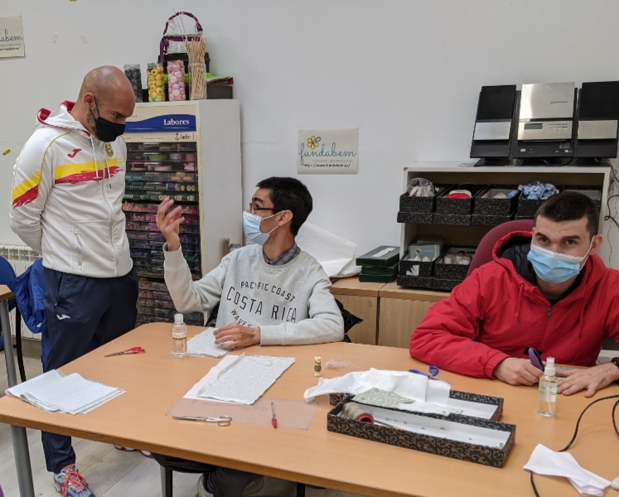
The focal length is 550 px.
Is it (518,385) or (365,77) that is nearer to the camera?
(518,385)

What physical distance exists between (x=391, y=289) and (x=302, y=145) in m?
1.09

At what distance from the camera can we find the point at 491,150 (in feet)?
8.93

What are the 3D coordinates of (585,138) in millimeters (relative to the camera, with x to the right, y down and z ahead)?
(1280, -510, 2574)

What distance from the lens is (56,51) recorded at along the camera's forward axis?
12.5 feet

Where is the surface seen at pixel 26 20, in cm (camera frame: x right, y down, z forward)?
(-196, -158, 384)

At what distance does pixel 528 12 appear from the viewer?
2.84 metres

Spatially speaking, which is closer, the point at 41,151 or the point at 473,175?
the point at 41,151

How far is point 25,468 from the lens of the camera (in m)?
1.62

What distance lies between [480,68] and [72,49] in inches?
105

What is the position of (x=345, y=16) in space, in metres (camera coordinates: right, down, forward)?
(0.20, -1.32, 3.16)

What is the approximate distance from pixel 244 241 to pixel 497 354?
2.19 metres

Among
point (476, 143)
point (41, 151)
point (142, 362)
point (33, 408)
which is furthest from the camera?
point (476, 143)

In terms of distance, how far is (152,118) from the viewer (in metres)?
3.16

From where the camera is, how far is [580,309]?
179 cm

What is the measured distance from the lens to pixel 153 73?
322cm

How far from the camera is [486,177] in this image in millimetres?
3035

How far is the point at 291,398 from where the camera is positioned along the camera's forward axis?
1.53 metres

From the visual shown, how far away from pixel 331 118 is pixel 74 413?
2.33 m

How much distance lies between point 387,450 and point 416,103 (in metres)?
2.28

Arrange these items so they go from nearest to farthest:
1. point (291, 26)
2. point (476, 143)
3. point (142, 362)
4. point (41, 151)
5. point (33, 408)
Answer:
point (33, 408)
point (142, 362)
point (41, 151)
point (476, 143)
point (291, 26)

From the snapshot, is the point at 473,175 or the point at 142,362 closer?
the point at 142,362

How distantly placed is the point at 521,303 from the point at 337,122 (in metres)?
1.81
